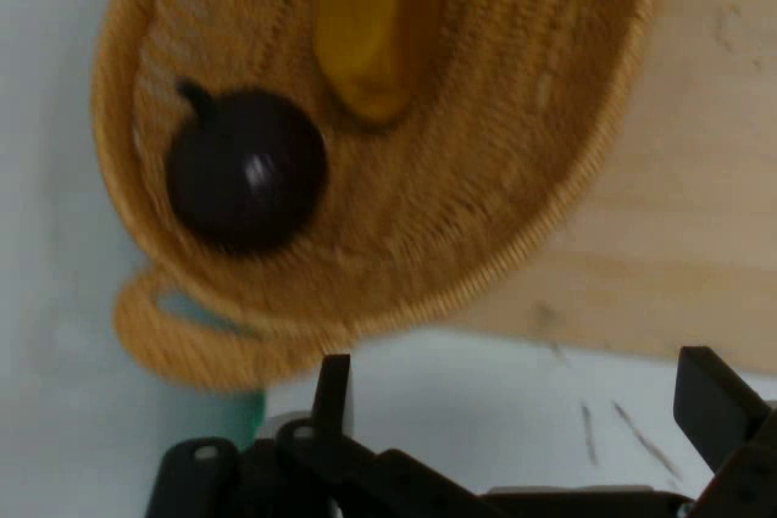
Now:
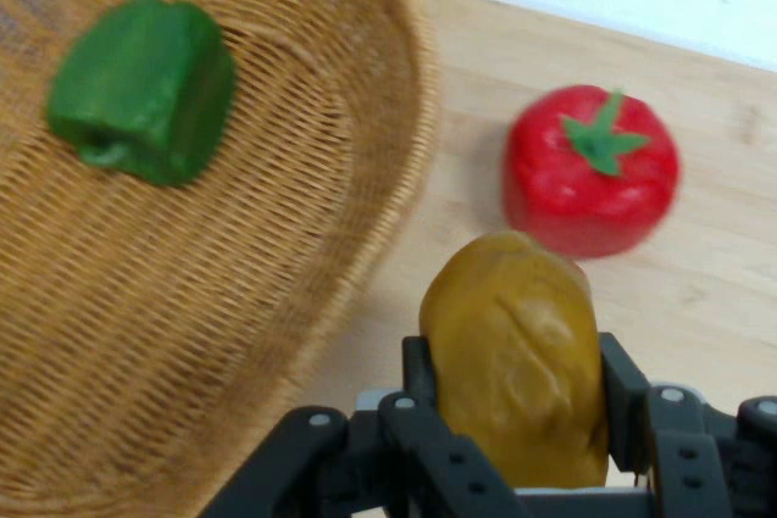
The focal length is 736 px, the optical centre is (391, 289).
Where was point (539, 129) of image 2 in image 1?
out of view
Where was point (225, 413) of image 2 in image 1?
[551, 133]
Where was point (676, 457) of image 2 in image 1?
on the gripper
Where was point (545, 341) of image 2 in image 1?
out of view
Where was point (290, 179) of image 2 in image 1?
out of view
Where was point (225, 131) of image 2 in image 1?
out of view
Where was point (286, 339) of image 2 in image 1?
[596, 46]
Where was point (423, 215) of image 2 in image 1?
out of view
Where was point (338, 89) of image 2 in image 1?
out of view
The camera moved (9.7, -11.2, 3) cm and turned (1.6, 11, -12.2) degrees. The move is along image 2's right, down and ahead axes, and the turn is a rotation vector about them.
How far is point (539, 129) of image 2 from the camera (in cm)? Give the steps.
In image 1: out of view, so can't triangulate
Estimated depth ~ 31.5 cm
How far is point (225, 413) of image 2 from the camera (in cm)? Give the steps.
In image 1: (551, 133)
Lens distortion: small
Corrected for the turn = (551, 133) rotated by (-1.6, -11, 12.2) degrees = (434, 179)
Disparity in y = 179 - 413 = -234 px
Pixels from centre = 179 - 289 = -110 px
Depth = (focal length * move down - pixels from centre * move ahead) / disparity = (736 * (-11.2) - (-110) * 3) / (-234) = (-8243.2 - (-330)) / (-234) = -7913.2 / (-234) = 33.8 cm
